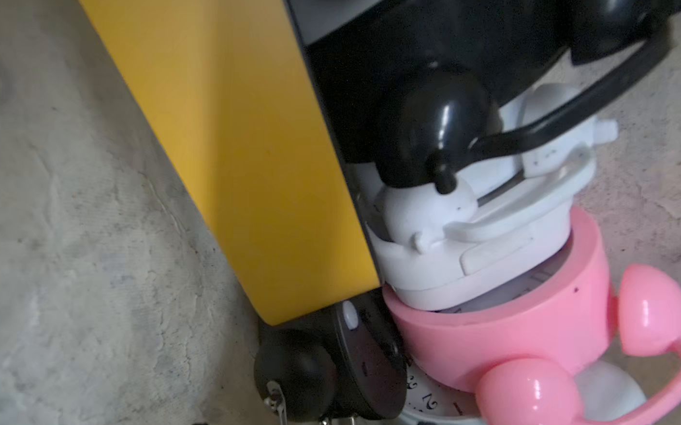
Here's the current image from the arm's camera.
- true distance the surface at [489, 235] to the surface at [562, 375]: 67 mm
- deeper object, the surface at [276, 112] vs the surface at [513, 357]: The surface at [513, 357]
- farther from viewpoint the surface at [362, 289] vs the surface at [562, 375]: The surface at [562, 375]
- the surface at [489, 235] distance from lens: 130 mm
